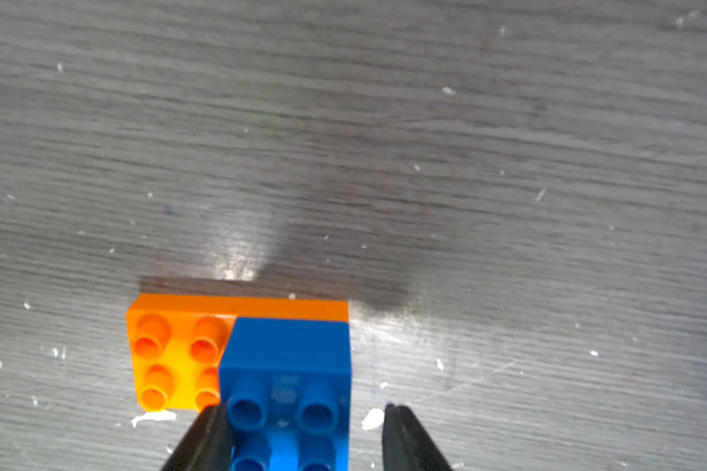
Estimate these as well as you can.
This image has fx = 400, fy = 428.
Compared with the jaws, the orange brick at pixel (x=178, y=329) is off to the left.
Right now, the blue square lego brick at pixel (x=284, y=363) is 2.0 cm from the gripper tips.
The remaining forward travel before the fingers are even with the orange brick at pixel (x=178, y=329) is 2.0 cm.
